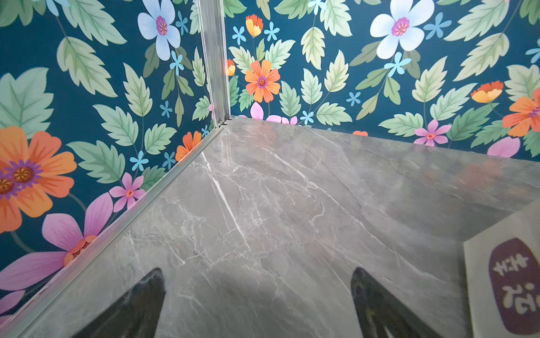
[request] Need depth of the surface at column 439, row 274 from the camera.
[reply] about 19.3 centimeters
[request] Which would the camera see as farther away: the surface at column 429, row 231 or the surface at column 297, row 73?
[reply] the surface at column 297, row 73
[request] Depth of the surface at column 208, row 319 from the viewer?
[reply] about 16.2 centimeters
